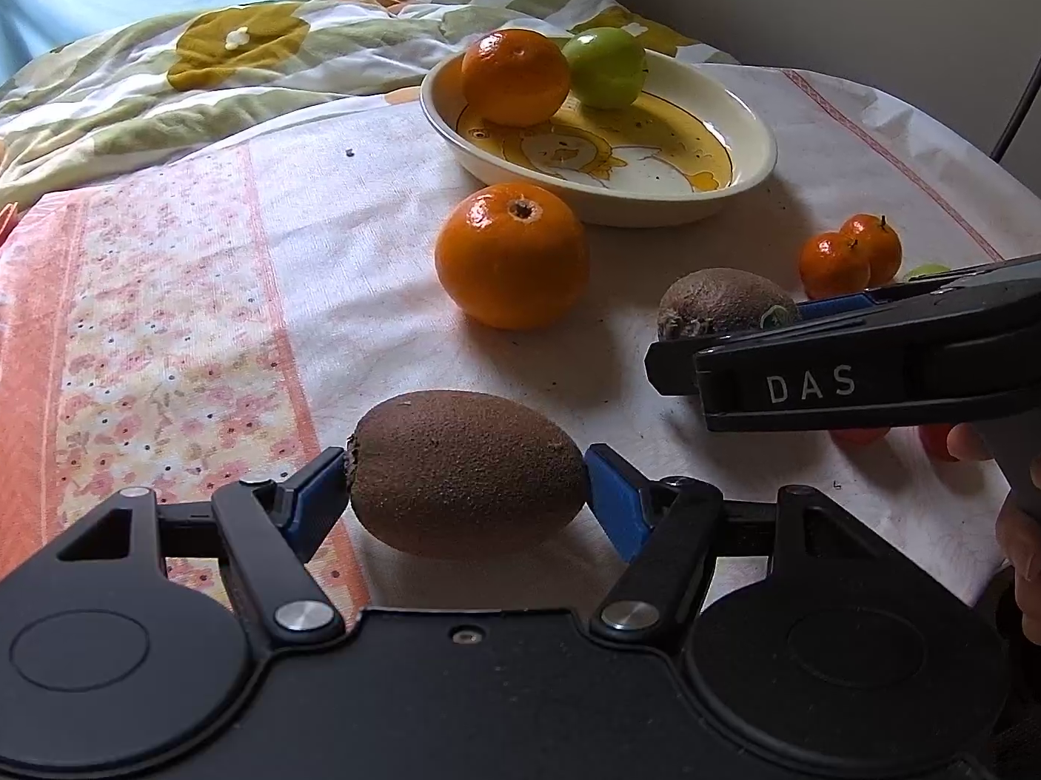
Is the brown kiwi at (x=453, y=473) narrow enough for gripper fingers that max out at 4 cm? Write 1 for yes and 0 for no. 0
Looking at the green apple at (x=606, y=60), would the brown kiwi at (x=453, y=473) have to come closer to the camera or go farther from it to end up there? farther
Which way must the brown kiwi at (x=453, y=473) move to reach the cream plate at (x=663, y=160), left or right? right
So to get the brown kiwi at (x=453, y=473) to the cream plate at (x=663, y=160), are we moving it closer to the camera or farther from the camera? farther
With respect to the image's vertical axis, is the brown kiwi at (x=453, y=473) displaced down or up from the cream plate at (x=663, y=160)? down
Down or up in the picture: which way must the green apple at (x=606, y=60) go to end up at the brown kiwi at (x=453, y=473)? down
